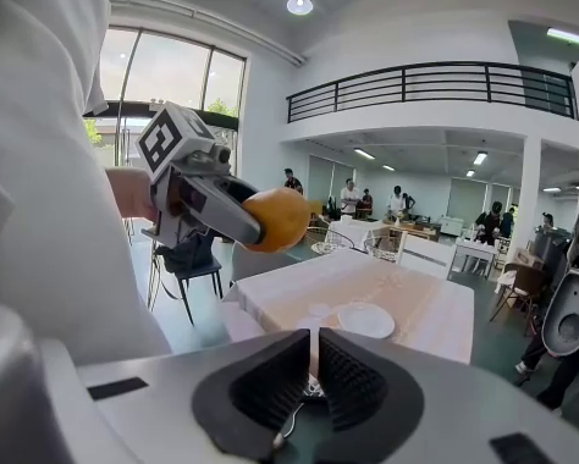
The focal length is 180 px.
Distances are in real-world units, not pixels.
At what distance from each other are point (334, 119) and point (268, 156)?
1986 mm

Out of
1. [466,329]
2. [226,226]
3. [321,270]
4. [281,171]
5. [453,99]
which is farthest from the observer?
[281,171]

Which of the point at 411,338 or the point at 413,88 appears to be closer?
the point at 411,338

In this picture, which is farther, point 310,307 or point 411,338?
point 310,307

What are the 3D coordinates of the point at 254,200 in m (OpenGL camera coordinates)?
(-0.037, 0.033, -0.197)

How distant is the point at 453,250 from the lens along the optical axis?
0.80 m

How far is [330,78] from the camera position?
12.216ft

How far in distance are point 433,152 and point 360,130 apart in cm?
222.0

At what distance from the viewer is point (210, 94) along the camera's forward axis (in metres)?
3.75

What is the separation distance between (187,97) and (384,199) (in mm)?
6738

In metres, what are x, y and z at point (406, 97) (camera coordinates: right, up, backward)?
(2.084, 2.603, -2.621)

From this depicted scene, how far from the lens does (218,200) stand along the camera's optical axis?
170 mm

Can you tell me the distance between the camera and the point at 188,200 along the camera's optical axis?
0.18m

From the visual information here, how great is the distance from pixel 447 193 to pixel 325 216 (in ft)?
14.90

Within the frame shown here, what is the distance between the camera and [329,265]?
0.82 meters

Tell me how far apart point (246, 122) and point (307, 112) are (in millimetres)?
1583

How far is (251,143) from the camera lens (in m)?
4.49

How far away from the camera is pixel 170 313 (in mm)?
1551

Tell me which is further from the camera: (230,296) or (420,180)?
(420,180)

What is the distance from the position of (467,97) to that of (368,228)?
292.8 cm

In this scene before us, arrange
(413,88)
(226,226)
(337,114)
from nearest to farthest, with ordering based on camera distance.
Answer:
(226,226) < (413,88) < (337,114)

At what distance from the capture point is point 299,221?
0.638ft

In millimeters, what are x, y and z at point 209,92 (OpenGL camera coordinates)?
(-1975, 3261, -3716)
